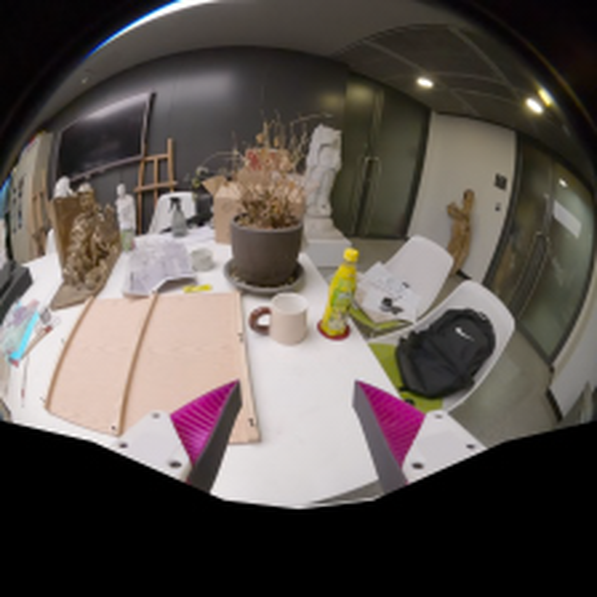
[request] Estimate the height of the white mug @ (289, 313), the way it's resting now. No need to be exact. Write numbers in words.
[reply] nine centimetres
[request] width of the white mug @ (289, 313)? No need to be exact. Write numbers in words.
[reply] ten centimetres
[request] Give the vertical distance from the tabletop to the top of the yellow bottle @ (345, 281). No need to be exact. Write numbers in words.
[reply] twenty-two centimetres
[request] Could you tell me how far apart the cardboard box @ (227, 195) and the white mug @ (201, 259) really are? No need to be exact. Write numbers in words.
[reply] thirty-two centimetres
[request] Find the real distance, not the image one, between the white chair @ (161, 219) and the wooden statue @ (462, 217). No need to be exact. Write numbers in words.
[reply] three hundred fifty-seven centimetres
